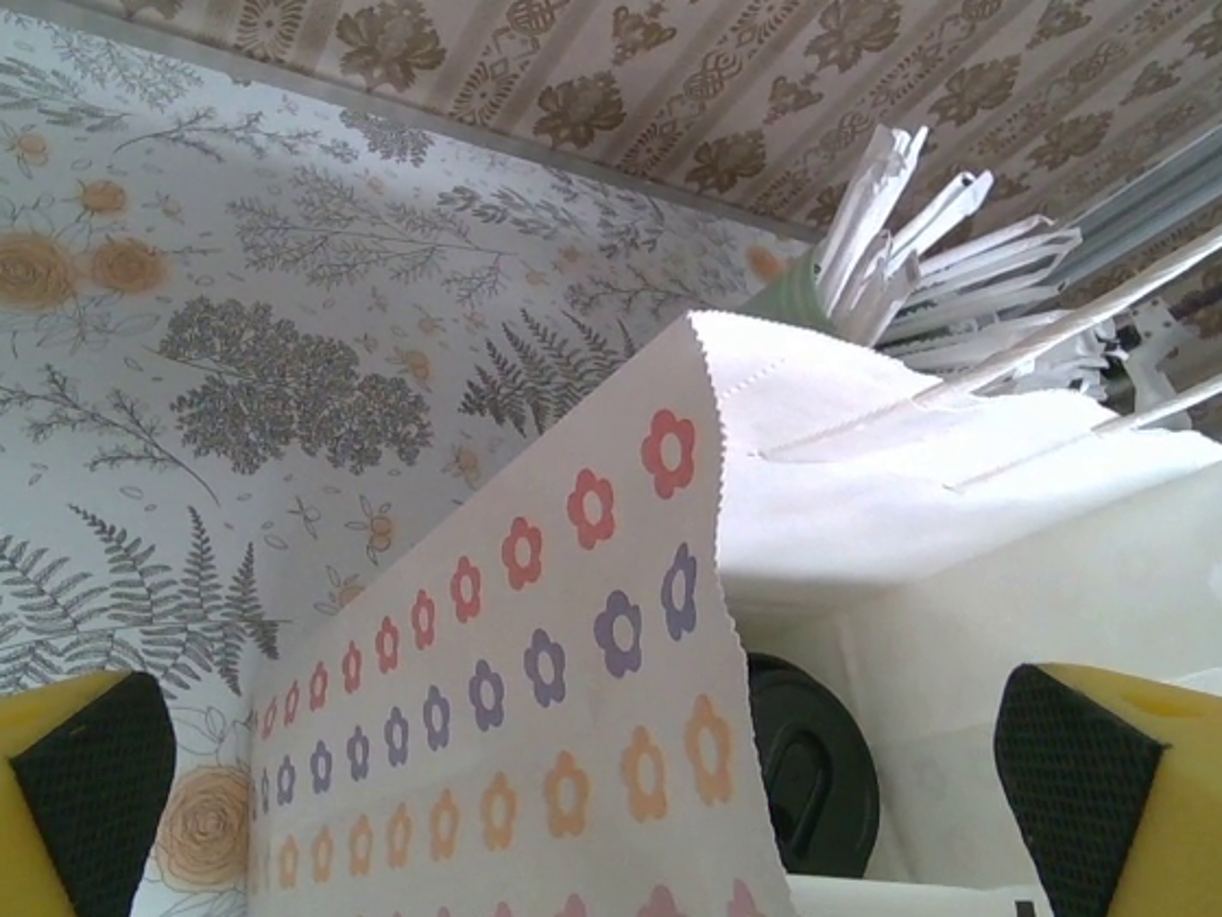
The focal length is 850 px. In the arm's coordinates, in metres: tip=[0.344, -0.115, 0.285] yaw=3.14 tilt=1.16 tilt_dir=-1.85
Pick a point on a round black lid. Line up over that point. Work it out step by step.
Round black lid: pixel (812, 756)
Where the gripper would land: (159, 906)
Error right in the picture ≈ 0.185 m
Error up in the picture ≈ 0.043 m
Picture right, in the arm's axes = (cos(yaw), sin(yaw)) = (cos(3.14), sin(3.14)) = (-1.000, 0.002)
Picture up, in the arm's axes = (-sin(yaw), cos(yaw)) = (-0.002, -1.000)
Move = error right * picture right + error up * picture up = 0.185 * (-1.000, 0.002) + 0.043 * (-0.002, -1.000) = (-0.185, -0.043) m
Target = tip + move = (0.344, -0.115) + (-0.185, -0.043) = (0.159, -0.158) m
Length of the move = sqrt((-0.185)^2 + (-0.043)^2) = 0.190 m
Lined up to begin with (within 0.02 m)? 0.190 >= 0.02, so no
